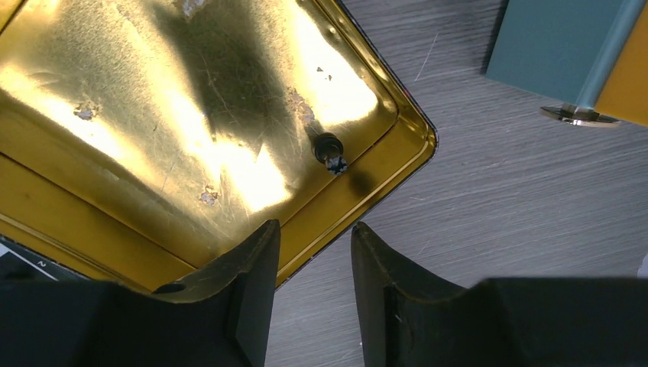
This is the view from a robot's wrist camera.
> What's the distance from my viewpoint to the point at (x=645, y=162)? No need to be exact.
Somewhere near 26 cm.
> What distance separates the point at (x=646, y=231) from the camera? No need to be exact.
30 cm or so.
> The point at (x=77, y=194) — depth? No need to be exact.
About 19 cm.
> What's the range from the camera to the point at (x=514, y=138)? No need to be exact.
Roughly 23 cm.
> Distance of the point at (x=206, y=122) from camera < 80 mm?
No.
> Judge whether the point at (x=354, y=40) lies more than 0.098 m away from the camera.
Yes.
